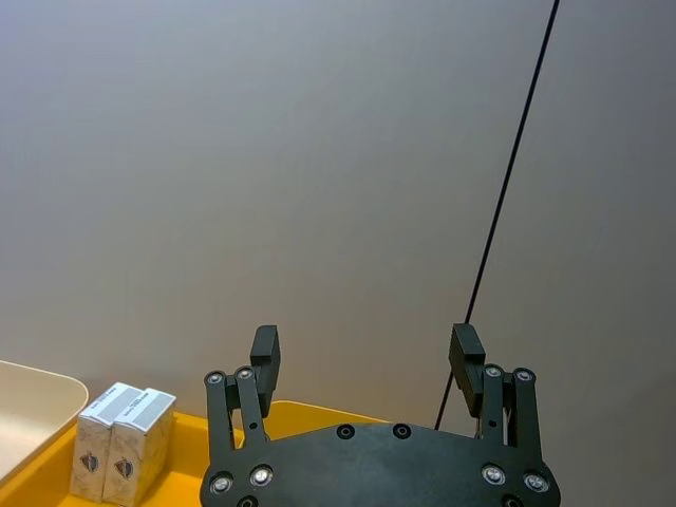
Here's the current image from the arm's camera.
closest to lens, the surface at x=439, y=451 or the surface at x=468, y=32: The surface at x=439, y=451.
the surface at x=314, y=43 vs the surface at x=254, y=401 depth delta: 9 inches.
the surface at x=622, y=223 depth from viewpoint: 15 inches.
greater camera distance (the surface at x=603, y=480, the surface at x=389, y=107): The surface at x=603, y=480.
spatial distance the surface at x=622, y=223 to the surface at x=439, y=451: 14 inches.
